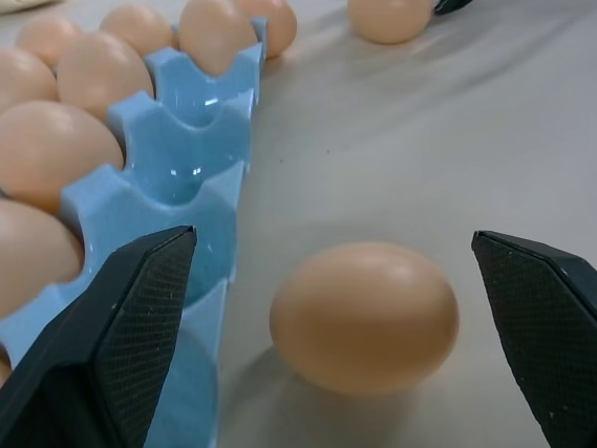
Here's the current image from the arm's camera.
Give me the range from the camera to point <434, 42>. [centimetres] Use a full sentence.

Point <434, 42> sits 25.3 cm from the camera.

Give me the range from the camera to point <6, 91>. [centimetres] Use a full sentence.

Point <6, 91> sits 17.9 cm from the camera.

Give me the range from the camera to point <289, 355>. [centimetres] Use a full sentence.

Point <289, 355> sits 10.7 cm from the camera.

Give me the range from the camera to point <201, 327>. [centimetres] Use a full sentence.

Point <201, 327> sits 11.4 cm from the camera.

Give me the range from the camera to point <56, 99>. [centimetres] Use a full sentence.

Point <56, 99> sits 19.4 cm from the camera.

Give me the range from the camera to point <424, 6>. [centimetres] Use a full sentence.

Point <424, 6> sits 23.1 cm from the camera.

